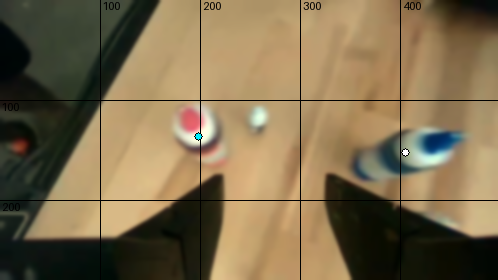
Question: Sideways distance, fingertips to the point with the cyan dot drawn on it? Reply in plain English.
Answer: The arm's lateral step to align the jaws with the point with the cyan dot drawn on it is 4.7 centimetres to the left.

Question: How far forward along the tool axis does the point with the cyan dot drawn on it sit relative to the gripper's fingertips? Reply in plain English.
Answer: The forward distance from the fingertips along the gripper's axis to the point with the cyan dot drawn on it is 6.4 centimetres.

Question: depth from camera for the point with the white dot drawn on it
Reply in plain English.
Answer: The range from the camera to the point with the white dot drawn on it is 17.7 centimetres.

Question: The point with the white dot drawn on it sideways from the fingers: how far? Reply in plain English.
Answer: Taken left-right from the claw, the point with the white dot drawn on it is located 9.7 centimetres to the right.

